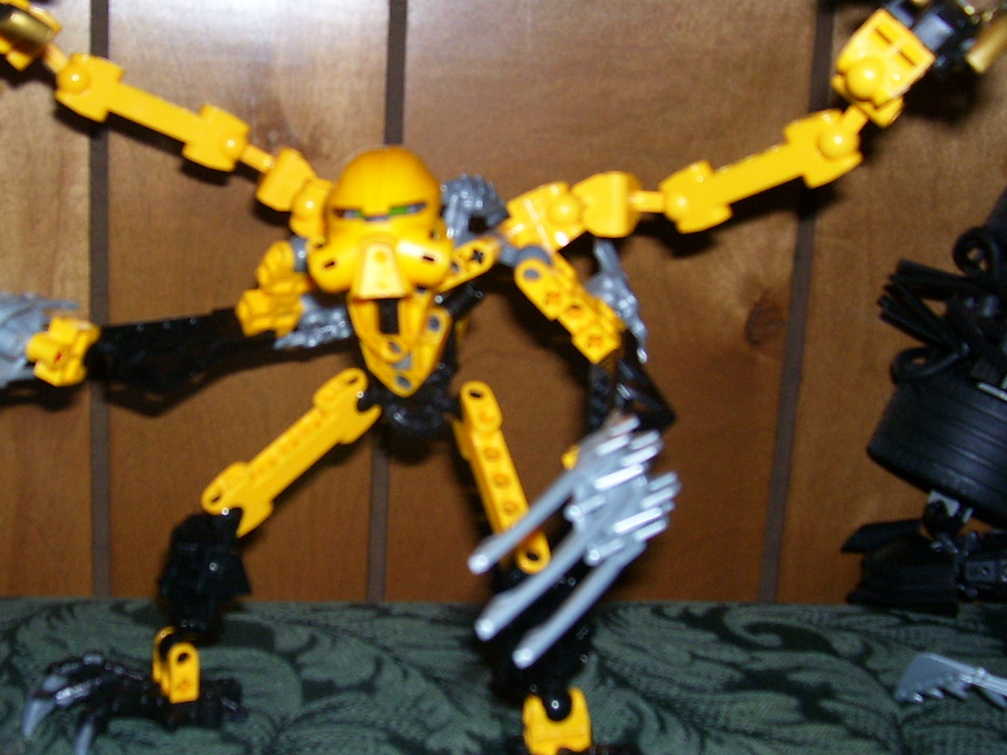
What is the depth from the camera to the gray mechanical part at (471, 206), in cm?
40.3
